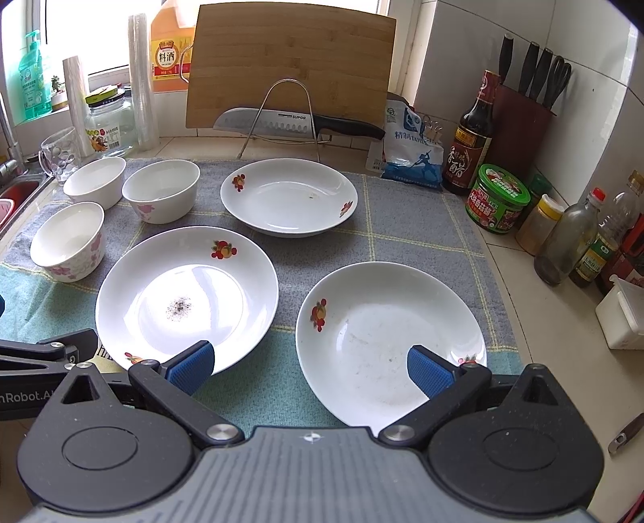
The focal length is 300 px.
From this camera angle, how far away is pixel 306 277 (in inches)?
13.02

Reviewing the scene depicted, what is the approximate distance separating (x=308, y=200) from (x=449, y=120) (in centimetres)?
37.1

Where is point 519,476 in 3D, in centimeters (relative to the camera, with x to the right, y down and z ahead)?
(3.8, 3.6, 3.5)

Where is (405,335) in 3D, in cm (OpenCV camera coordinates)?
(9.5, 6.0, 28.6)

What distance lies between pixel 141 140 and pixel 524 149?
760mm

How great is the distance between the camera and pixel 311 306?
0.889 feet

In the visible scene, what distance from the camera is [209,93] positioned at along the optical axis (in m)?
0.441

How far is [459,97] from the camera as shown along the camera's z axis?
1.547 feet

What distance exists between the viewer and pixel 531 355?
11.20 inches

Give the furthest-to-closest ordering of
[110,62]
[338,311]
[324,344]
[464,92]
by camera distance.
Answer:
[110,62]
[464,92]
[338,311]
[324,344]

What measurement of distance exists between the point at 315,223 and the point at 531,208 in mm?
392

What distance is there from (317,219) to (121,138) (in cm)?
45.5

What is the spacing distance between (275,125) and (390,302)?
0.363m

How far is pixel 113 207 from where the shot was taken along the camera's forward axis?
377mm

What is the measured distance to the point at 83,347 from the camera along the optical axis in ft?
0.431

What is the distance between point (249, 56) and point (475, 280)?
50.7cm

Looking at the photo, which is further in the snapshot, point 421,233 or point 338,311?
point 421,233

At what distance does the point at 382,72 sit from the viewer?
1.422ft

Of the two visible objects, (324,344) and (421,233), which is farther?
(421,233)

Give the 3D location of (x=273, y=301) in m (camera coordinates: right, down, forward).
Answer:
(-0.034, 0.023, 0.268)

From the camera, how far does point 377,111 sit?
1.545ft

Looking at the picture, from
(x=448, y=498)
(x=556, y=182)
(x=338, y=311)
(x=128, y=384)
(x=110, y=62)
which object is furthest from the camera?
(x=110, y=62)

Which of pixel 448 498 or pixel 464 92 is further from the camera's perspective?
pixel 464 92
